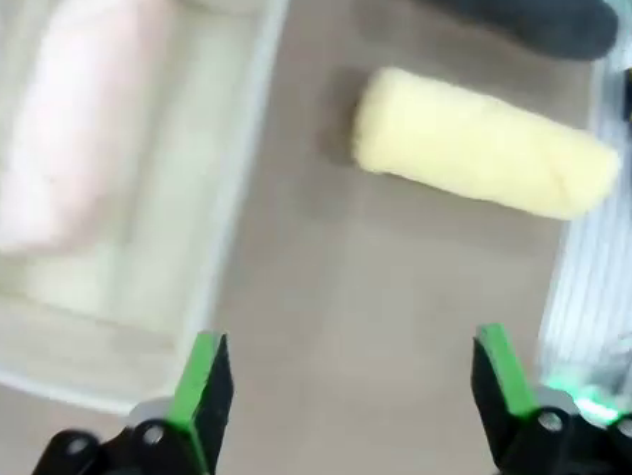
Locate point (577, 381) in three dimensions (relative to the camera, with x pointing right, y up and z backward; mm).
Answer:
(361, -207, -637)

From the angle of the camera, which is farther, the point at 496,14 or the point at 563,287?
the point at 563,287

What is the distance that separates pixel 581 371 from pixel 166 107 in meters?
0.63

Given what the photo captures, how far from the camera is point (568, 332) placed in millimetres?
637

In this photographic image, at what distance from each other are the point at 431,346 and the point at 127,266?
26.0cm

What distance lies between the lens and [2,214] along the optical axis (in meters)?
0.29

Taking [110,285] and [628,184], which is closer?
[110,285]

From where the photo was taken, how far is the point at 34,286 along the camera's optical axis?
358 mm

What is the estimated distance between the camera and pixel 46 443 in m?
0.37

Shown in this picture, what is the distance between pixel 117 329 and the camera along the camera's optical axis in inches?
14.56

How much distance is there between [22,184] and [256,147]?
179mm

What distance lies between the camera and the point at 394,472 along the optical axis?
43.4 cm

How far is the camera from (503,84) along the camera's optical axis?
1.426 feet

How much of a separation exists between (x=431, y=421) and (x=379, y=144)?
0.26 m

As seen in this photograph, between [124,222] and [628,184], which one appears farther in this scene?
[628,184]

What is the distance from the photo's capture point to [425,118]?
34.7 cm

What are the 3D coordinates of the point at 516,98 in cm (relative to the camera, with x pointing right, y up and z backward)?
(18.4, 12.7, -43.8)

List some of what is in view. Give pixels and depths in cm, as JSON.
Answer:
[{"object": "pale pink towel", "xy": [74, 98], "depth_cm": 29.4}]
